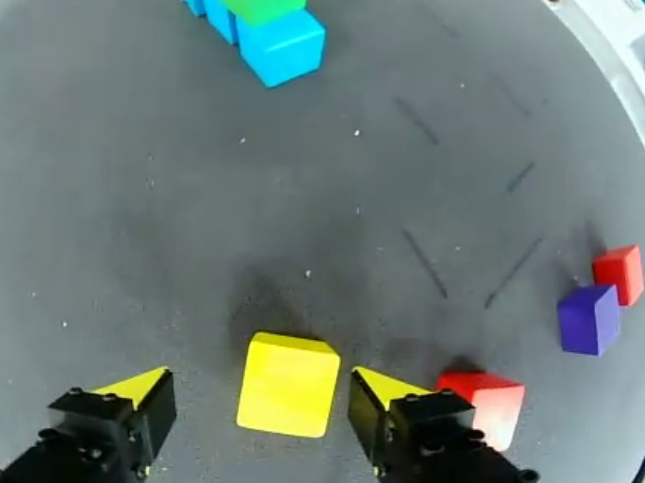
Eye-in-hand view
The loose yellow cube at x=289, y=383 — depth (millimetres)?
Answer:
92 millimetres
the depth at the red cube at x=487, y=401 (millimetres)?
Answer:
99 millimetres
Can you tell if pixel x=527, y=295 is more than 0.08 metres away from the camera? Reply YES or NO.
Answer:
YES
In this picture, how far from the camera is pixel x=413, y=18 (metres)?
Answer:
0.166 metres
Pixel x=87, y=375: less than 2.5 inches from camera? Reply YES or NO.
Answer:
NO
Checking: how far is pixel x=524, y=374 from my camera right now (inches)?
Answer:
5.3 inches
